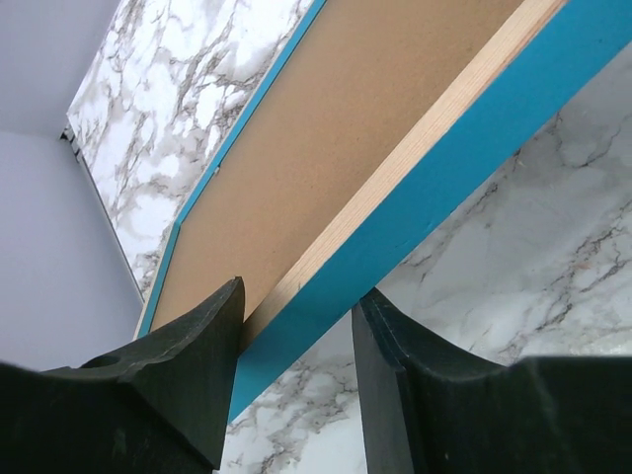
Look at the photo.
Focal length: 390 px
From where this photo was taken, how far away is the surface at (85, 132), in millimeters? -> 626
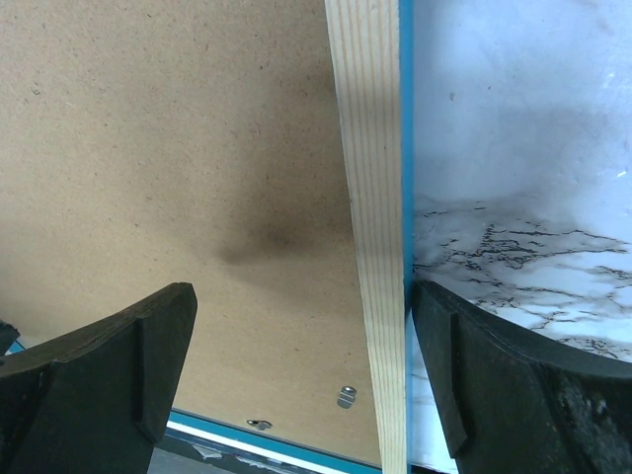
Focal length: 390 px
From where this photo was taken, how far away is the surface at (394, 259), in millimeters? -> 119
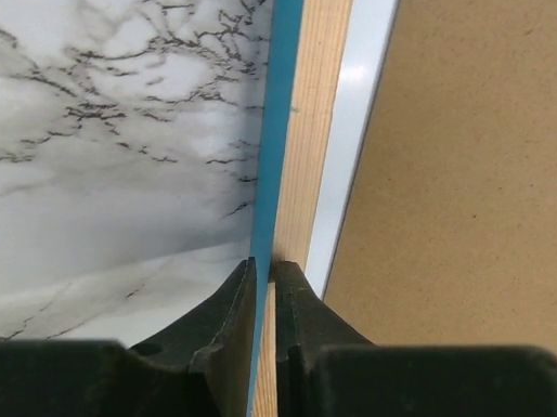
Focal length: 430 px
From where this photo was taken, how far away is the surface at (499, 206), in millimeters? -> 174
